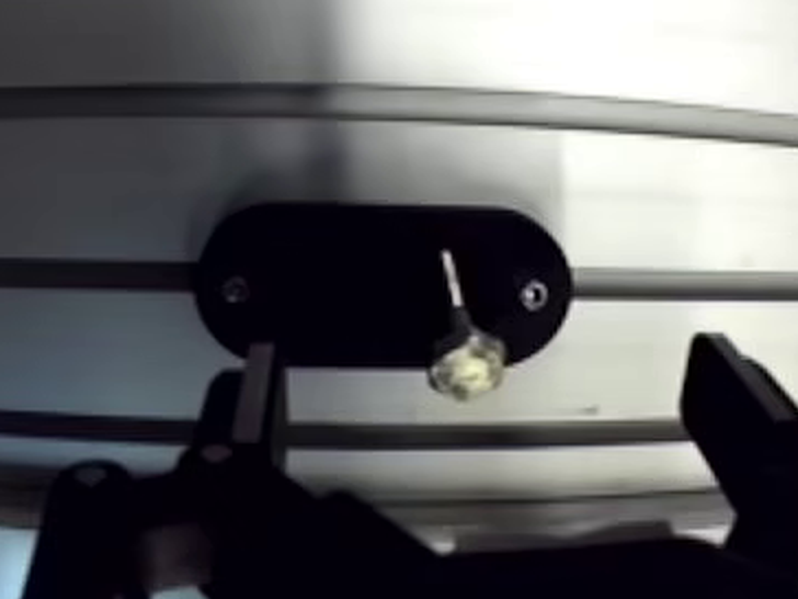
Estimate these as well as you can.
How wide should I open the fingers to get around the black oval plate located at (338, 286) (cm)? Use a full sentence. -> For the black oval plate located at (338, 286), the width is 4.3 centimeters.
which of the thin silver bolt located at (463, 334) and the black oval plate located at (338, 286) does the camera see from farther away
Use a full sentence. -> In this photo, of the thin silver bolt located at (463, 334) and the black oval plate located at (338, 286), the more distant one is the black oval plate.
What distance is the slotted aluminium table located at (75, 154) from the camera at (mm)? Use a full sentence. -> The slotted aluminium table located at (75, 154) lies at roughly 224 millimeters from the camera.
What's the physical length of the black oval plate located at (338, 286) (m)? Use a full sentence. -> Physically, the black oval plate located at (338, 286) is about 0.103 meters in length.
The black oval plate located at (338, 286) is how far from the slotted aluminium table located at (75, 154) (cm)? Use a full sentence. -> The segment joining the slotted aluminium table located at (75, 154) and the black oval plate located at (338, 286) has a length of 8.1 centimeters.
